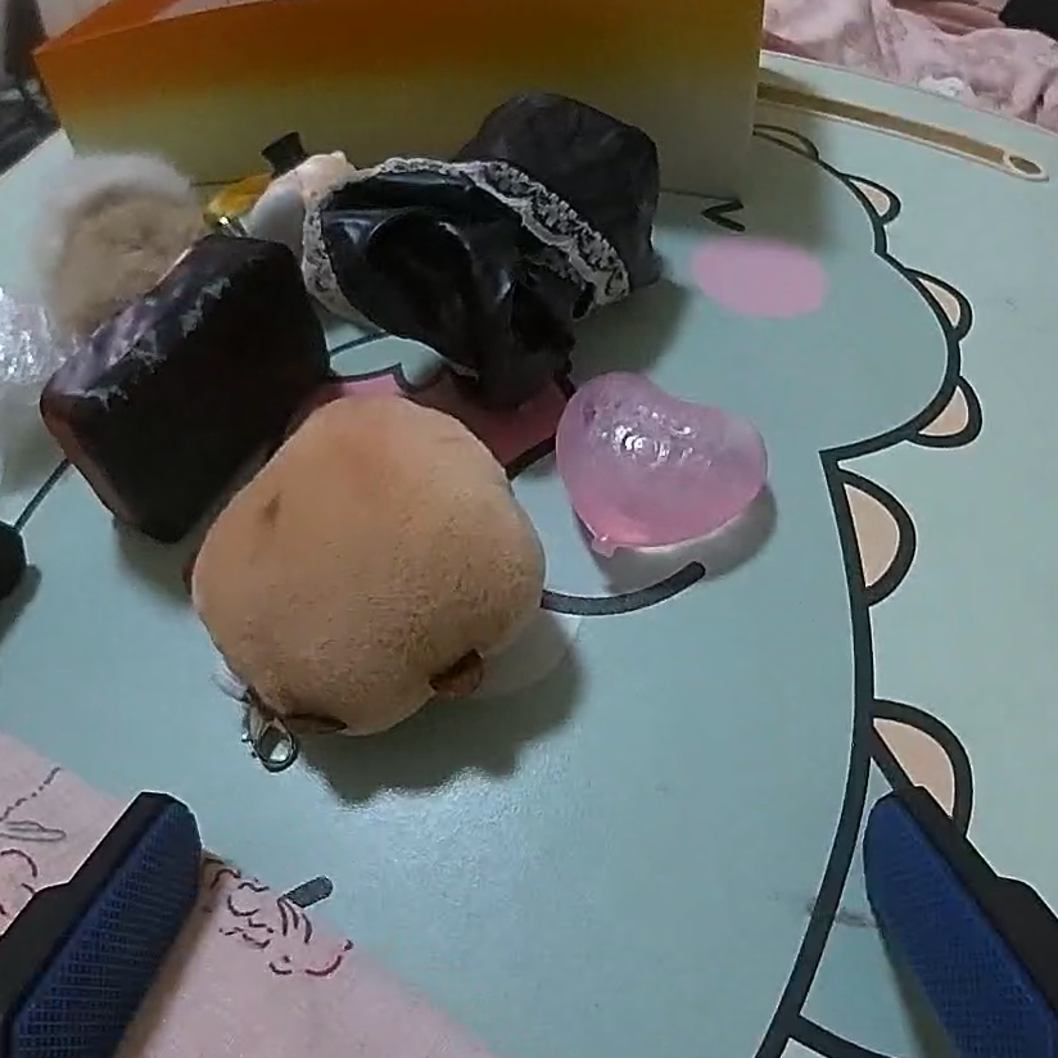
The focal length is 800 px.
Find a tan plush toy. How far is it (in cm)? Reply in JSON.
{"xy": [356, 587], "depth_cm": 10.8}
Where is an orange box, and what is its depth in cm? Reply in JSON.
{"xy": [378, 37], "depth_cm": 18.4}
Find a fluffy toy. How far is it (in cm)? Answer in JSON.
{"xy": [121, 222], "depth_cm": 17.0}
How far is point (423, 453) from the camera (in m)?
0.11
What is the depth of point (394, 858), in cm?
11.6
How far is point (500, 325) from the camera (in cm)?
13.8
